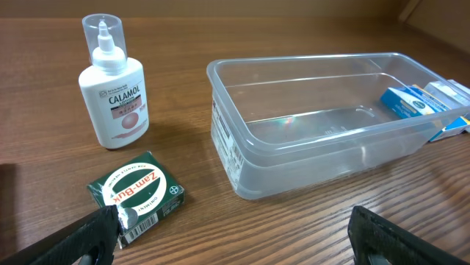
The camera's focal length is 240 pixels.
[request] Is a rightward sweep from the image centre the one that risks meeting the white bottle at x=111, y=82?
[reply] no
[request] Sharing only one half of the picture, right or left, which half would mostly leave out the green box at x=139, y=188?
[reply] right
